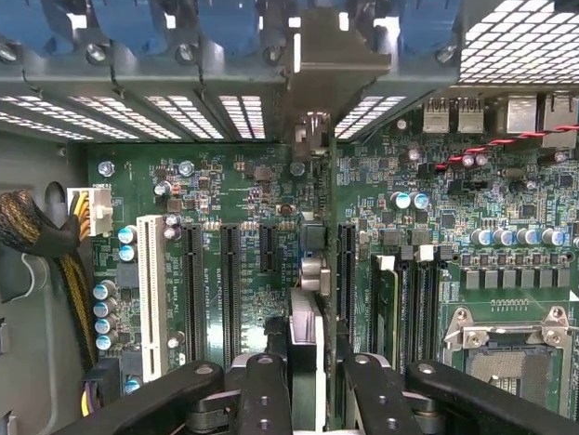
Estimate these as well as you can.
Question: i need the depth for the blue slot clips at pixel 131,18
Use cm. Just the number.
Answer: 7.3

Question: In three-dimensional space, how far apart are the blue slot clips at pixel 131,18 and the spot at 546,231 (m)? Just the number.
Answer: 0.223

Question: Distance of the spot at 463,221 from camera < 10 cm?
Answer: no

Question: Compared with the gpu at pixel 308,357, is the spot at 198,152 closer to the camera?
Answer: no

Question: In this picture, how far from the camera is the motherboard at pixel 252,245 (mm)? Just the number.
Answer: 198

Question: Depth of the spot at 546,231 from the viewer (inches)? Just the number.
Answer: 8.0

